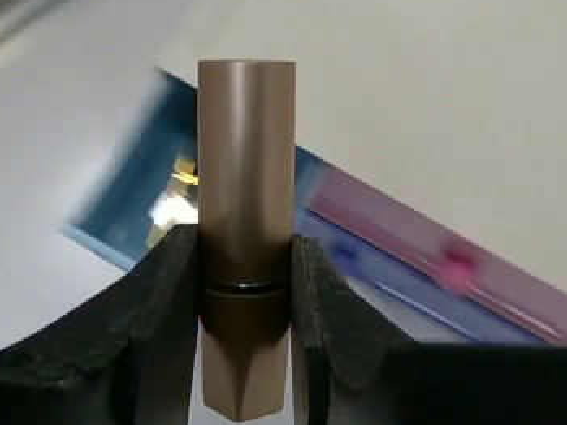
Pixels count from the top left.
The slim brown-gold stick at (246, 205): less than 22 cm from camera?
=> Yes
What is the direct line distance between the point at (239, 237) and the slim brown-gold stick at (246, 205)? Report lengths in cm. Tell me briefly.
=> I'd say 0.7 cm.
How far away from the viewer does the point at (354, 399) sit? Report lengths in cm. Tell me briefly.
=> That's 4.3 cm.
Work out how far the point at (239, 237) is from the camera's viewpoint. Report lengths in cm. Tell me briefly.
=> About 13.3 cm from the camera.
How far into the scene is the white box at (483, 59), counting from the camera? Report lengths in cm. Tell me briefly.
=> About 27.2 cm from the camera.
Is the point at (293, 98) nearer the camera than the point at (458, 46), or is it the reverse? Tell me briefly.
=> the point at (293, 98)
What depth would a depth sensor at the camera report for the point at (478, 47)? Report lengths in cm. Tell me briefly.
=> I'd estimate 27.2 cm.
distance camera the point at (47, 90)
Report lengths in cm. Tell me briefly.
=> Depth: 41.0 cm.
